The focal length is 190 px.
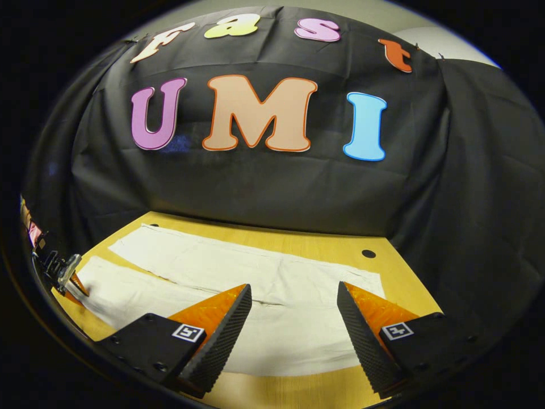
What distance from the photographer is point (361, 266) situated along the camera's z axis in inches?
18.77

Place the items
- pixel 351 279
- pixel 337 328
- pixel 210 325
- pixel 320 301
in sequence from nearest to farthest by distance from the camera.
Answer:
pixel 210 325 → pixel 337 328 → pixel 320 301 → pixel 351 279

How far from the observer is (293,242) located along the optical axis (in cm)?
60.2

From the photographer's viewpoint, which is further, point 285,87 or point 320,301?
point 285,87

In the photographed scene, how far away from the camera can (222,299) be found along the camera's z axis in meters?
0.12

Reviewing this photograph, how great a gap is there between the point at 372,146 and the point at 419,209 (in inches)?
15.61

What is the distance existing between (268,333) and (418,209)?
765 mm

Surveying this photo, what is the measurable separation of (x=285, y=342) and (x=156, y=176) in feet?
2.31

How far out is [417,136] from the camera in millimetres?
486

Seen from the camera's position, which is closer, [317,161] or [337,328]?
[337,328]

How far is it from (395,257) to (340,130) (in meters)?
0.53

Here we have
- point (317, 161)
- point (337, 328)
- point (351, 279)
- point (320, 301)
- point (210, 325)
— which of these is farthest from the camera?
point (317, 161)

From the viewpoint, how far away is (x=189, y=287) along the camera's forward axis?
1.168ft

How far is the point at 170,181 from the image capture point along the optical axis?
59.2 centimetres

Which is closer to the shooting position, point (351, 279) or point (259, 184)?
point (351, 279)

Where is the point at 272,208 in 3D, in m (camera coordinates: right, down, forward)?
(0.001, 0.016, 0.611)

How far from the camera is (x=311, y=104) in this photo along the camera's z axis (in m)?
0.47

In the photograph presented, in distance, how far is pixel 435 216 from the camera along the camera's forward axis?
1.824 ft

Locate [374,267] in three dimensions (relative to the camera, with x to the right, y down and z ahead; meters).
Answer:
(0.314, 0.223, 0.468)

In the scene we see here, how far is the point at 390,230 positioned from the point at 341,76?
713mm

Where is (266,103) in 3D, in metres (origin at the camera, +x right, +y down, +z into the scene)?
(-0.028, -0.348, 0.476)

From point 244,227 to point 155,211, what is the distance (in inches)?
16.67

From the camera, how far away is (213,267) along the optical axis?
0.45 meters
